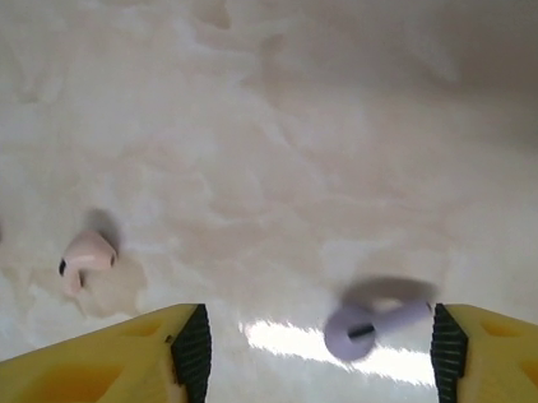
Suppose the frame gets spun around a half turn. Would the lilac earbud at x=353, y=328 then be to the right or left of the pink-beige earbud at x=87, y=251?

left

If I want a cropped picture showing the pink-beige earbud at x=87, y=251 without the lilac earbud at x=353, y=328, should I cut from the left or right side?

right

